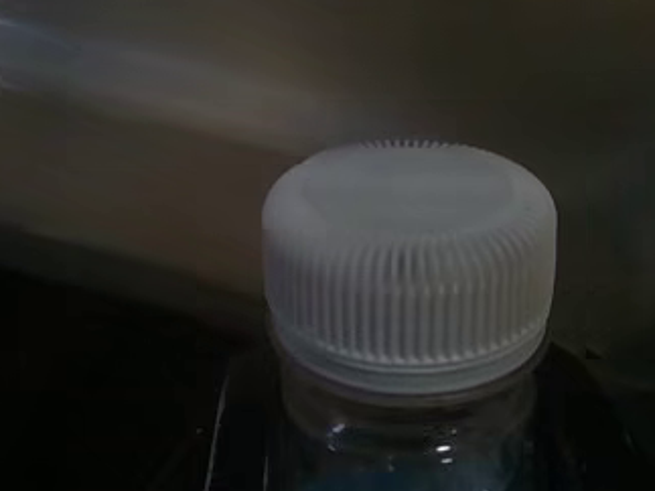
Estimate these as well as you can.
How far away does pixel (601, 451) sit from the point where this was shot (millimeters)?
75 millimeters
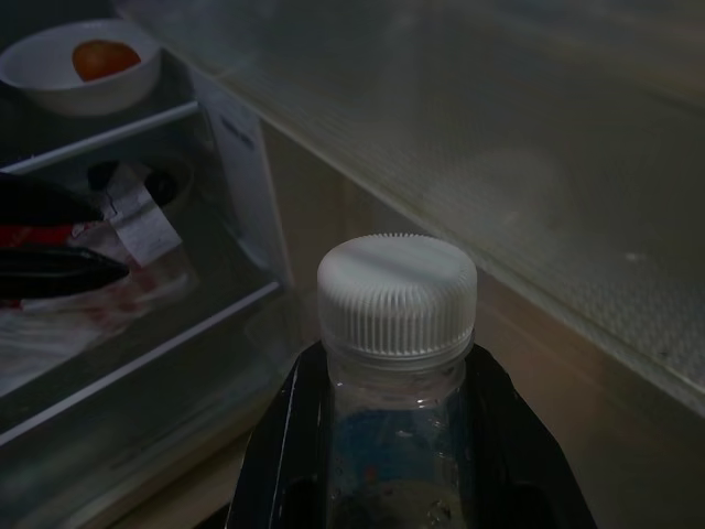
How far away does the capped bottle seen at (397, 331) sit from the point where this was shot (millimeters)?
69 millimeters
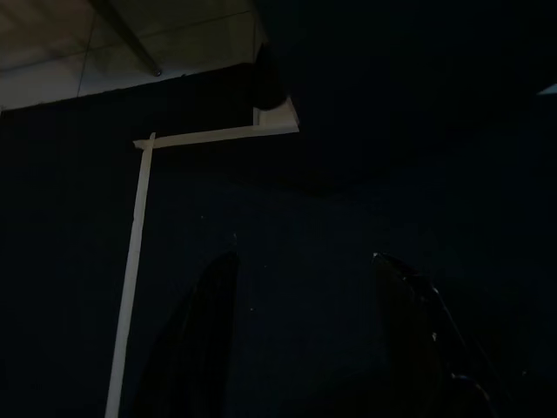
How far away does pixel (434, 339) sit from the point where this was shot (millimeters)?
72 millimeters
